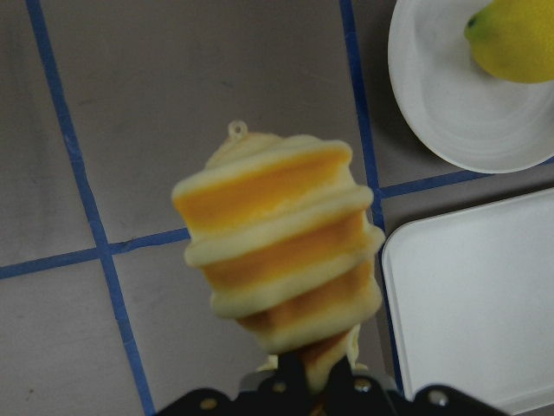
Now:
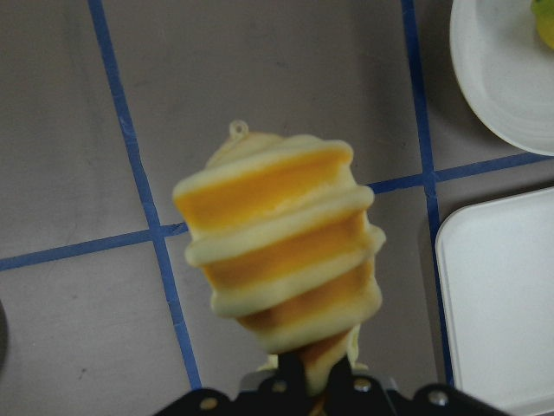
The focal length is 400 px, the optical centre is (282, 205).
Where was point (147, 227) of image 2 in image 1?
[94, 245]
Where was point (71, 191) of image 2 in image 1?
[15, 210]
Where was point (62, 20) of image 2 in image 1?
[5, 39]
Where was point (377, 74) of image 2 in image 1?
[322, 95]
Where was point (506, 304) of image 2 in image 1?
[452, 316]
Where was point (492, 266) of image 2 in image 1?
[438, 279]
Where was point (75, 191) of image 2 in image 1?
[20, 210]
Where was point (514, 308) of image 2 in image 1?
[460, 319]
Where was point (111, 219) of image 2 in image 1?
[57, 238]
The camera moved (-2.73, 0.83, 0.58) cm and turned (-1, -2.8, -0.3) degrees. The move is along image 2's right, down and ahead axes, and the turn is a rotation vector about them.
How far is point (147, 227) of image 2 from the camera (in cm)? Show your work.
Match in image 1: (94, 245)
Lens distortion: small
Corrected for the turn = (94, 245) rotated by (1, 2.8, 0.3) degrees = (117, 236)
Disparity in x = 117 - 147 = -30 px
Pixels from centre = 117 - 282 = -165 px
Depth = (focal length * move right - pixels from centre * move ahead) / disparity = (400 * (-2.73) - (-165) * 0.58) / (-30) = (-1092 - (-95.7)) / (-30) = -996.3 / (-30) = 33.2 cm
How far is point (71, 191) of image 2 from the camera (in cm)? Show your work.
Match in image 1: (15, 210)
Lens distortion: small
Corrected for the turn = (15, 210) rotated by (1, 2.8, 0.3) degrees = (42, 202)
Disparity in x = 42 - 71 = -29 px
Pixels from centre = 42 - 282 = -240 px
Depth = (focal length * move right - pixels from centre * move ahead) / disparity = (400 * (-2.73) - (-240) * 0.58) / (-29) = (-1092 - (-139.2)) / (-29) = -952.8 / (-29) = 32.9 cm
